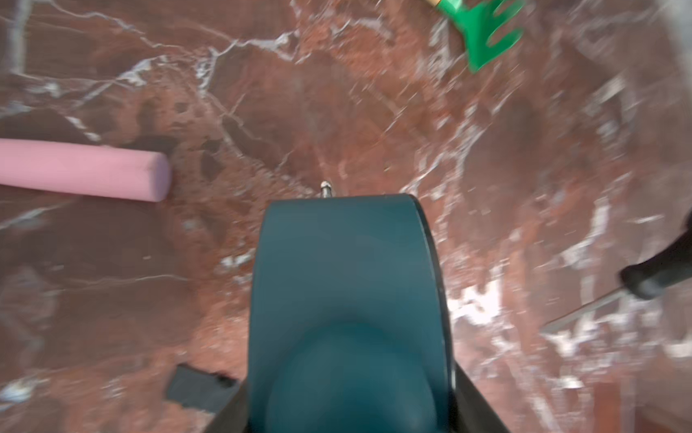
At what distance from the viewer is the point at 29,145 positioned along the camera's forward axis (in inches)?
5.37

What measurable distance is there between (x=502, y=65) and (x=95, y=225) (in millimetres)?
342

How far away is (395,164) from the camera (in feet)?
0.709

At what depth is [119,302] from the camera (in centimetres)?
15.5

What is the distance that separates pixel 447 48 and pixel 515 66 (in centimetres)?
8.2

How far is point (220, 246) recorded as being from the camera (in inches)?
6.82

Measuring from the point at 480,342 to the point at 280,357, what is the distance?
0.205 m

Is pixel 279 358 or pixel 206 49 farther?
pixel 206 49

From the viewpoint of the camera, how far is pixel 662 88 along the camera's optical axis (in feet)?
1.144

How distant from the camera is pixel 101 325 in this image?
0.499ft

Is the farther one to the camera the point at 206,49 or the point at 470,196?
the point at 470,196

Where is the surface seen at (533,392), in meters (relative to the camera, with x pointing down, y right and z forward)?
(0.143, 0.163, 0.231)

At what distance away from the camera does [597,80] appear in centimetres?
30.7

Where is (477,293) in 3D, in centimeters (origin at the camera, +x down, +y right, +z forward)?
(6.0, 11.0, 22.5)

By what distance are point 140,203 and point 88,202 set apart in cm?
2.4

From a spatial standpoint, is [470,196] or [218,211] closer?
[218,211]

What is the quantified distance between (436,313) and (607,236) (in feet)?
1.084

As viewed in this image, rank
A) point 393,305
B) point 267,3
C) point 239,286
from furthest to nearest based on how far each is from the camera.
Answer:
1. point 267,3
2. point 239,286
3. point 393,305

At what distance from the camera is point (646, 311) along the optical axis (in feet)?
0.945

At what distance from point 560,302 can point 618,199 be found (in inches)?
5.72

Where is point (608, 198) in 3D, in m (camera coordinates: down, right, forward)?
(-0.019, 0.288, 0.290)

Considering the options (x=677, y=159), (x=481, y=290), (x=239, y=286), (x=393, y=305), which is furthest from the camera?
(x=677, y=159)

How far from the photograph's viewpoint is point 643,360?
278 millimetres
